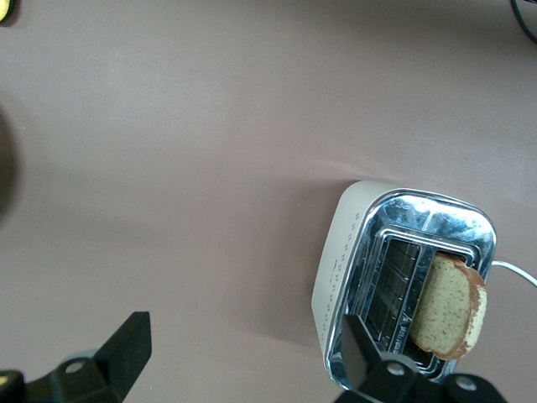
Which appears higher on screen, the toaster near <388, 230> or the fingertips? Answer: the toaster near <388, 230>
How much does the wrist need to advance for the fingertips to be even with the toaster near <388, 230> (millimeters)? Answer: 186
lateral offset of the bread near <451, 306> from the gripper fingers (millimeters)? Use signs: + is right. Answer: 200
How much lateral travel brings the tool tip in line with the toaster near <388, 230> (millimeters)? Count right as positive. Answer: 140
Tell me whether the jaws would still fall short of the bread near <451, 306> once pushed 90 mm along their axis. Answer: yes
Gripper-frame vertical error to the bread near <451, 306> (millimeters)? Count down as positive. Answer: 67
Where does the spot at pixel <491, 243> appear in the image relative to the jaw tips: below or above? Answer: above
